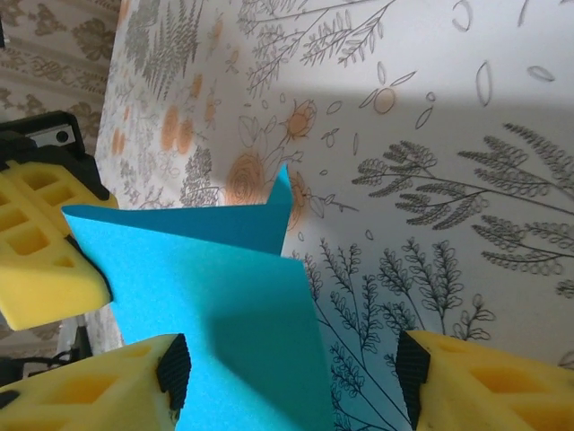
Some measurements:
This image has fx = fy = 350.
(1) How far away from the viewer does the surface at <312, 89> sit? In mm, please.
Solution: 160 millimeters
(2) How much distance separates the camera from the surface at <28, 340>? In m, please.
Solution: 0.701 meters
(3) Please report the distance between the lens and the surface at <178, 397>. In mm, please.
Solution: 87 millimeters
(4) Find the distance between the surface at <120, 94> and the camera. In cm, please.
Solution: 48.0 centimeters
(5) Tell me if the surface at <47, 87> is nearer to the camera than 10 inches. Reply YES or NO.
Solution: NO
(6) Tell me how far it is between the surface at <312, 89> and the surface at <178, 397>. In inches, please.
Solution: 5.2 inches
